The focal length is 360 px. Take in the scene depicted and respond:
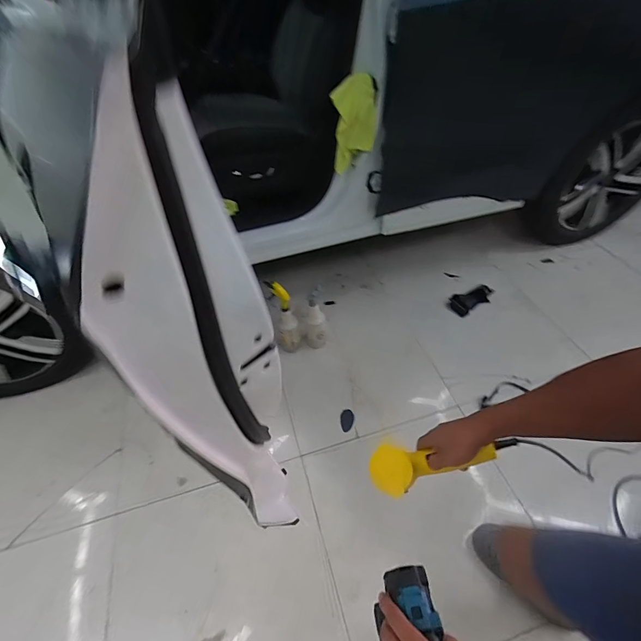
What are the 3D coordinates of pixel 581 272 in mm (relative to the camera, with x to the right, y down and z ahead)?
(1303, -241, 1770)

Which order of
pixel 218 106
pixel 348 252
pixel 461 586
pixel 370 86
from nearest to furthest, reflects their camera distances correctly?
pixel 461 586, pixel 370 86, pixel 218 106, pixel 348 252

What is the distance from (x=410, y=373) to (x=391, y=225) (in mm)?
618

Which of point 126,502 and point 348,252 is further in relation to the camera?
point 348,252

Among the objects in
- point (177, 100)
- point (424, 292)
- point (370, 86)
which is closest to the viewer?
point (177, 100)

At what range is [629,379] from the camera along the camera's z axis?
15.21 inches

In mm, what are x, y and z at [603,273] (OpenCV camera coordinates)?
(1399, -233, 1758)

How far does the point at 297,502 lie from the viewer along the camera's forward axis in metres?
1.13

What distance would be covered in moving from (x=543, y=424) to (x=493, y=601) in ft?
2.71

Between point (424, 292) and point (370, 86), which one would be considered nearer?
point (370, 86)

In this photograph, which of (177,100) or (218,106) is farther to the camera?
(218,106)

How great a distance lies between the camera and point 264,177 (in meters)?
1.39

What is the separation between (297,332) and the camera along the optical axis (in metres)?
1.62

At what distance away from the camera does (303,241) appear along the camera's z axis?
1.44 metres

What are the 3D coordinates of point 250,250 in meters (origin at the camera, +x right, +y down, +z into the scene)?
(-0.269, -0.269, 1.366)

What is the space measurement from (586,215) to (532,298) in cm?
56.0

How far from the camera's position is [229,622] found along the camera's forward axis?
96.3cm

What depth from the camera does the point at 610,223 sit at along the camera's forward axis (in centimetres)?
188.0

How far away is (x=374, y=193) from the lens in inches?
54.05

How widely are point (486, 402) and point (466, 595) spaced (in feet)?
1.96

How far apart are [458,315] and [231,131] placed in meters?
1.19

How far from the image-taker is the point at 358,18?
1.28 meters

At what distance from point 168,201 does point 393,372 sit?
51.09 inches
